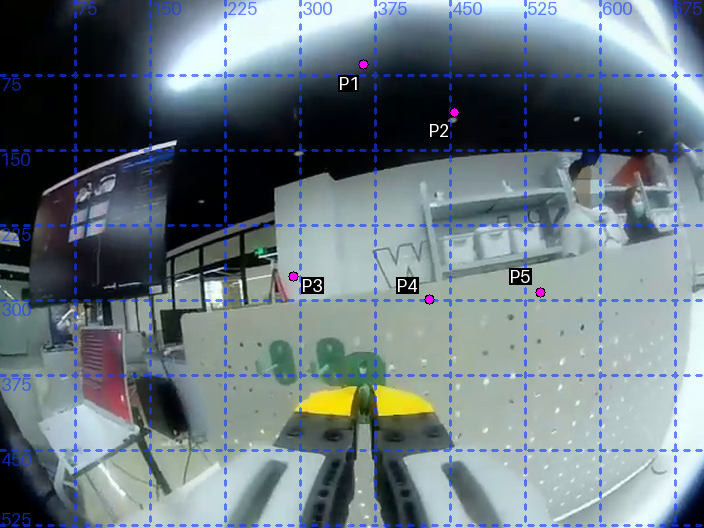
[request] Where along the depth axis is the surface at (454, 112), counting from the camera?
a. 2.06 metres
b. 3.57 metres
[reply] a.
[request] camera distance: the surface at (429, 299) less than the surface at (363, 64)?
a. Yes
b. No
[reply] a.
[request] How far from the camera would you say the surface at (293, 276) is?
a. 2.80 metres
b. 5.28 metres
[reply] a.
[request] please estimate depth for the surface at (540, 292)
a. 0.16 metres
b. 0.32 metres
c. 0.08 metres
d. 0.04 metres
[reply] a.
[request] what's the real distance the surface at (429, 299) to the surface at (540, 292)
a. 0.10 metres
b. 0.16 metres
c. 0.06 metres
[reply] a.
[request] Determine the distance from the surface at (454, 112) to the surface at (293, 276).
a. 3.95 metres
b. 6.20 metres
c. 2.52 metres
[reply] c.
